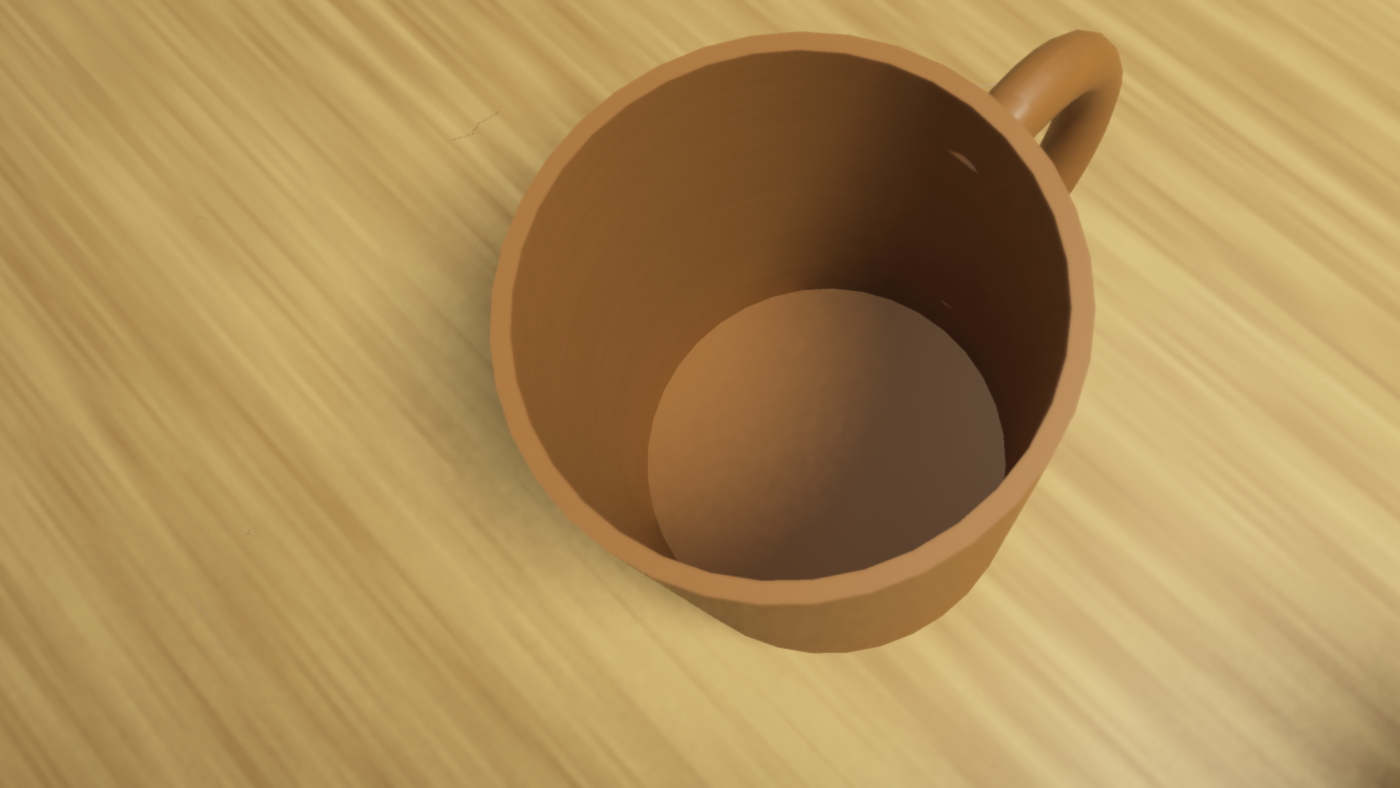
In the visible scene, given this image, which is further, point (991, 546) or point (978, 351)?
point (978, 351)

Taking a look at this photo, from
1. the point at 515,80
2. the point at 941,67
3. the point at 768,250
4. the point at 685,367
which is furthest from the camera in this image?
the point at 515,80

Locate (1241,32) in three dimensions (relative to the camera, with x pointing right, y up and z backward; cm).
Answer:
(12.3, 8.2, -27.4)

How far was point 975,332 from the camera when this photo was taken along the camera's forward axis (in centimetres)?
24.2

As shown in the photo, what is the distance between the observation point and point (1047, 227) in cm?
16.7

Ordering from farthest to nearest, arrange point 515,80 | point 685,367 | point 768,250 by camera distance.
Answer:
point 515,80 > point 685,367 > point 768,250

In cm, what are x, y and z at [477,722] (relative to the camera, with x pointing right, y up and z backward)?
(-4.8, -7.0, -25.9)

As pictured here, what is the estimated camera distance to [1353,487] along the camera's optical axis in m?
0.245

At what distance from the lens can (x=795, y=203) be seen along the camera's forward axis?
225 mm

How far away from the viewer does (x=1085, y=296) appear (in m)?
0.158

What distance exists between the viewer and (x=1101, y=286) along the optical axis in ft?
0.865

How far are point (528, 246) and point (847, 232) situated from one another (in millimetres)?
82

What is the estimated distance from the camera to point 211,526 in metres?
0.281

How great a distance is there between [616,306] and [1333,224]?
158 mm

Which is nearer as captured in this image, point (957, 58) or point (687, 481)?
point (687, 481)

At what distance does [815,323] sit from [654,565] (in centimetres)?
12.0

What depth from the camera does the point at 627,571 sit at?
26.3 cm

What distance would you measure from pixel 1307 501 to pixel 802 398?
10.5cm

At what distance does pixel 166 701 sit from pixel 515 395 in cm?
15.7

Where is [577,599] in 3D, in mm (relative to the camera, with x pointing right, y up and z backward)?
(-27, -45, -263)

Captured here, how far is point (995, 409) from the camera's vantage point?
0.256 m

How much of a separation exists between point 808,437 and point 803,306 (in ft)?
0.098

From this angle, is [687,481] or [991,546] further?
[687,481]
